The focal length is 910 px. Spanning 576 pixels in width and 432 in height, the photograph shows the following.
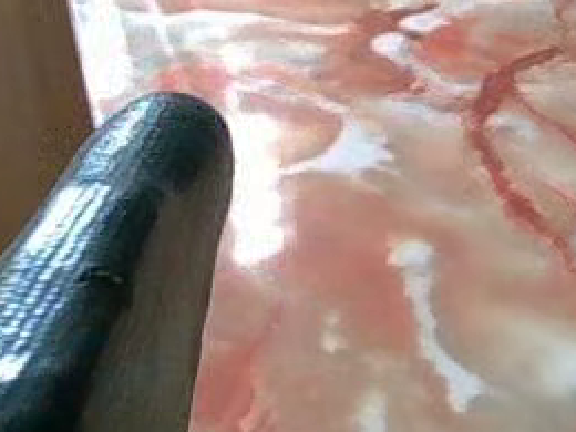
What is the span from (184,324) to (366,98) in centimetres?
28.4

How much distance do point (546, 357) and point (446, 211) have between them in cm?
7.1

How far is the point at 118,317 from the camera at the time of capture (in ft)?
0.226

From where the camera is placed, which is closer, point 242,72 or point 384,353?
point 384,353

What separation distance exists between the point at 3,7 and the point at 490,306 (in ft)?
2.913

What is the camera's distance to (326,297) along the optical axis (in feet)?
0.879

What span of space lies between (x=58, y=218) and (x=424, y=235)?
22.1 centimetres

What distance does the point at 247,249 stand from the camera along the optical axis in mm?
288

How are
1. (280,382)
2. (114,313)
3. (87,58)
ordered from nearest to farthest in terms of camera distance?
(114,313) < (280,382) < (87,58)

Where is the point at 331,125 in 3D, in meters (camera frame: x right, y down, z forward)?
(0.017, -0.035, 0.349)

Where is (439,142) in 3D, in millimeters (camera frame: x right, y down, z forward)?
(57, -27, 335)

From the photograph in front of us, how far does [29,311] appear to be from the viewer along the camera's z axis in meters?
0.067

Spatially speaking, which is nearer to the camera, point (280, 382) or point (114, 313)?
point (114, 313)

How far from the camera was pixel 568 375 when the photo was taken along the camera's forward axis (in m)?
0.237

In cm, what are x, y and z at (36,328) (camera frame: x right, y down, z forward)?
(-1.7, 0.7, 6.6)

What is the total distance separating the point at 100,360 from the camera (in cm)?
6.6

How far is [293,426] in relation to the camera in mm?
230

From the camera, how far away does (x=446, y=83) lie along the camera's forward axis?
375 millimetres

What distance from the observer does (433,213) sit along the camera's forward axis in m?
0.299

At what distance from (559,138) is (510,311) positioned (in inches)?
4.09

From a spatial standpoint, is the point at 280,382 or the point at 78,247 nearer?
the point at 78,247

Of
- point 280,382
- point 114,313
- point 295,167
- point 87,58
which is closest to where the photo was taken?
point 114,313
